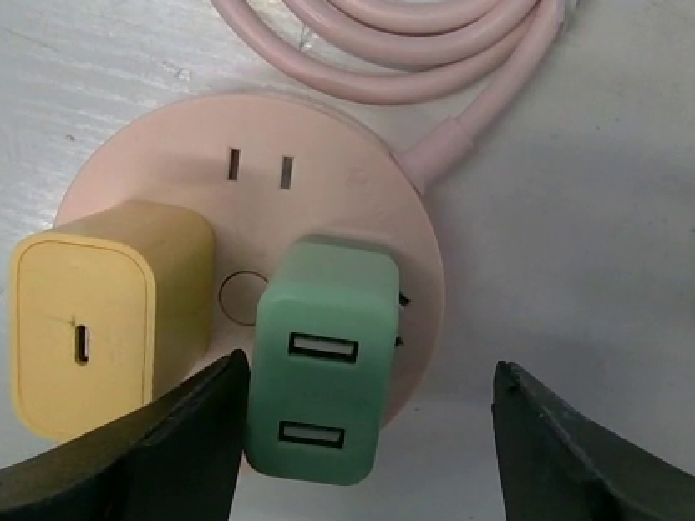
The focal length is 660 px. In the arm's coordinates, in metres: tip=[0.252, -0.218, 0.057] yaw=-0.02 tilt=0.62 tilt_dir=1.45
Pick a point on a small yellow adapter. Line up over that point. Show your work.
Small yellow adapter: at (111, 288)
Where the gripper would land: (371, 374)
Error right in the image ≈ -0.049 m
Error up in the image ≈ 0.025 m
Image right, in the arm's axes = (cos(yaw), sin(yaw)) = (cos(-0.02), sin(-0.02)) = (1.000, -0.020)
Image up, in the arm's axes = (-sin(yaw), cos(yaw)) = (0.020, 1.000)
Move = error right * image right + error up * image up = -0.049 * (1.000, -0.020) + 0.025 * (0.020, 1.000) = (-0.049, 0.026) m
Target = tip + move = (0.252, -0.218) + (-0.049, 0.026) = (0.203, -0.192) m
Distance to move = sqrt((-0.049)^2 + 0.026^2) = 0.055 m
Already lined up (within 0.02 m)? 0.055 >= 0.02, so no
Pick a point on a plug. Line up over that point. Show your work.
Plug: at (326, 333)
Where the gripper would land: (371, 374)
Error right in the image ≈ -0.009 m
Error up in the image ≈ 0.018 m
Image right, in the arm's axes = (cos(yaw), sin(yaw)) = (cos(-0.02), sin(-0.02)) = (1.000, -0.020)
Image up, in the arm's axes = (-sin(yaw), cos(yaw)) = (0.020, 1.000)
Move = error right * image right + error up * image up = -0.009 * (1.000, -0.020) + 0.018 * (0.020, 1.000) = (-0.009, 0.018) m
Target = tip + move = (0.252, -0.218) + (-0.009, 0.018) = (0.243, -0.200) m
Distance to move = sqrt((-0.009)^2 + 0.018^2) = 0.02012 m
Already lined up (within 0.02 m)? 0.02012 >= 0.02, so no
